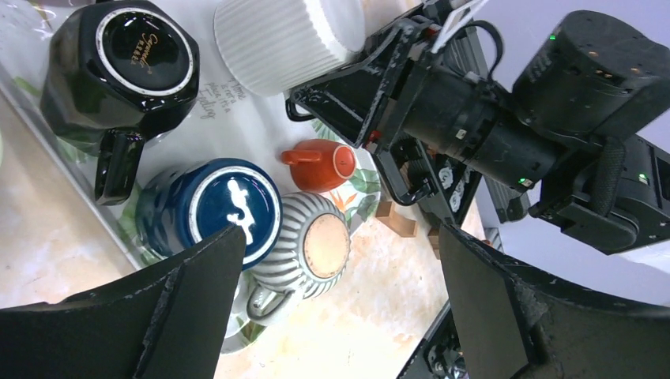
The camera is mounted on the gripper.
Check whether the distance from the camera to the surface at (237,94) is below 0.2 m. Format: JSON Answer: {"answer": false}
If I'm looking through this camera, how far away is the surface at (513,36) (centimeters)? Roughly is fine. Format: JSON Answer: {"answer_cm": 66}
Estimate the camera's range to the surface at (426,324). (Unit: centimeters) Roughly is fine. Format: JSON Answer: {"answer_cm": 57}
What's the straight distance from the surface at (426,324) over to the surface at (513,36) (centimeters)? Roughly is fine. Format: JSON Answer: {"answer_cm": 56}
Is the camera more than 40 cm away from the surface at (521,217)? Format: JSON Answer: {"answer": true}
